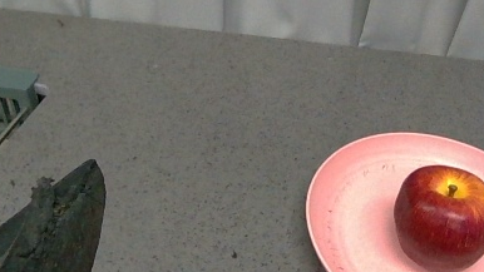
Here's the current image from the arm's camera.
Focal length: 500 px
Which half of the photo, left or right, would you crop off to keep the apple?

left

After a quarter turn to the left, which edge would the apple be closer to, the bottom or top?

top

